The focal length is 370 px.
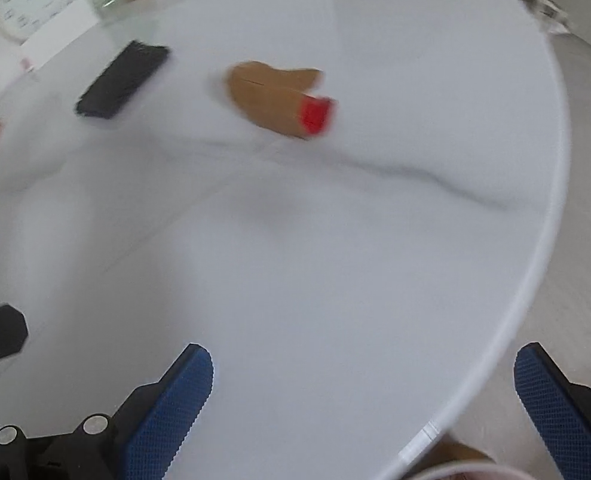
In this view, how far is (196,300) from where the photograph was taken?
25.4 cm

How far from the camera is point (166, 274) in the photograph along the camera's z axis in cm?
27.1

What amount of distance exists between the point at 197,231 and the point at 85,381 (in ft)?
0.52

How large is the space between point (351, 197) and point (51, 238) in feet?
1.04

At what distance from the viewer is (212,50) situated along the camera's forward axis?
410 millimetres

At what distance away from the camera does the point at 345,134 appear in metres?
0.29

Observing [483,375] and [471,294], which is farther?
[471,294]

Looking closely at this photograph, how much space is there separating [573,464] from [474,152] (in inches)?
9.48

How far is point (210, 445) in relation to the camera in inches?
8.12

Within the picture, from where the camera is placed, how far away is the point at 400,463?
17.4 centimetres

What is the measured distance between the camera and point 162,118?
1.201 ft

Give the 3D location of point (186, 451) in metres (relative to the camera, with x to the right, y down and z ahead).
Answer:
(-0.078, 0.137, 0.208)

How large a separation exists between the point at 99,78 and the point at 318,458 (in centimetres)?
51.2

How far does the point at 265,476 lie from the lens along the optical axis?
0.622ft

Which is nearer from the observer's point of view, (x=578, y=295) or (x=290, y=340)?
(x=290, y=340)

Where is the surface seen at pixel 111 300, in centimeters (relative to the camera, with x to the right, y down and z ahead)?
(-15.4, 4.8, 27.6)

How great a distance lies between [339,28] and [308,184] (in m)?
0.22

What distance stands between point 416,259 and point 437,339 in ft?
0.18

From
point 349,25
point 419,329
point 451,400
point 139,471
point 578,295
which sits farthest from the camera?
point 578,295

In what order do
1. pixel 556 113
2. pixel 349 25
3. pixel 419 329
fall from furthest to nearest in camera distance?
1. pixel 349 25
2. pixel 556 113
3. pixel 419 329

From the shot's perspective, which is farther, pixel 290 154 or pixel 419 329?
pixel 290 154

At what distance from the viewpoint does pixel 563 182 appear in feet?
0.72

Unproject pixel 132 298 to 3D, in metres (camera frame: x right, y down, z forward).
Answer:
(-0.131, 0.045, 0.270)
